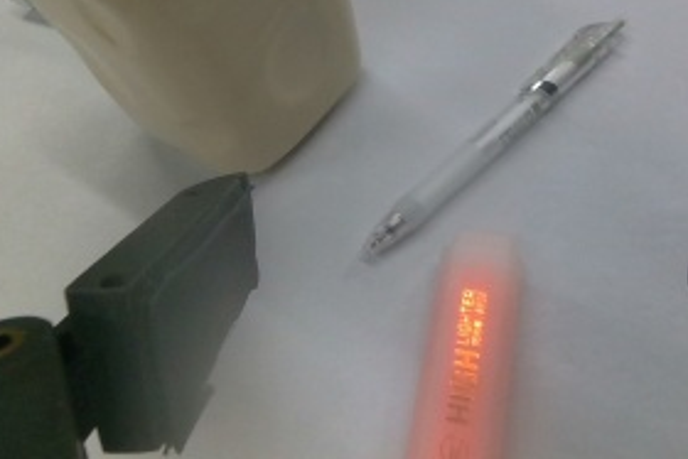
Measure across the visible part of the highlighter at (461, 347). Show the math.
Physical size ≈ 2.4 cm
Edge pixels: (428, 342), (513, 357)
Size in pixels = √((513 - 428)² + (357 - 342)²) = 86 px
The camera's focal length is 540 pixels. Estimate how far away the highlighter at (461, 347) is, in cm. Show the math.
Depth = focal length · physical size / size in pixels = 540 · 2.4 / 86 = 15.1 cm
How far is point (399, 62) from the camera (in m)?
0.24
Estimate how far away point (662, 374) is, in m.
0.15
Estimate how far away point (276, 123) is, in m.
0.19
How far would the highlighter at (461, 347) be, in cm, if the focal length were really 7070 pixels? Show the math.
Depth = focal length · physical size / size in pixels = 7070 · 2.4 / 86 = 197.3 cm
